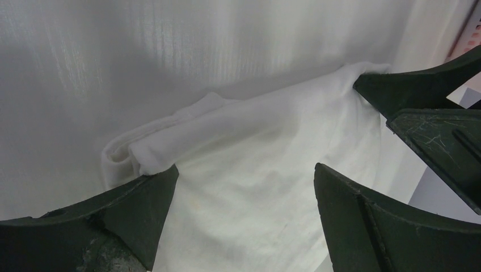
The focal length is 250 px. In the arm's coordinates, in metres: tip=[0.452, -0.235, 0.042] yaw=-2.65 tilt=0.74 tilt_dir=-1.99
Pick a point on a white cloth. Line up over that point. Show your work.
White cloth: pixel (246, 147)
Spot straight below the gripper: (228, 155)
Offset right in the image ≈ 0.013 m
Offset up in the image ≈ 0.002 m
Image right, in the arm's axes = (cos(yaw), sin(yaw)) = (cos(-2.65), sin(-2.65)) = (-0.882, -0.472)
Image up, in the arm's axes = (-sin(yaw), cos(yaw)) = (0.472, -0.882)
Move = offset right × image right + offset up × image up = 0.013 × (-0.882, -0.472) + 0.002 × (0.472, -0.882) = (-0.011, -0.008) m
New position = tip + move = (0.452, -0.235) + (-0.011, -0.008) = (0.441, -0.243) m
Length of the move = √((-0.011)² + (-0.008)²) = 0.014 m
Lined up before the move (within 0.02 m)? 0.014 < 0.02, so yes
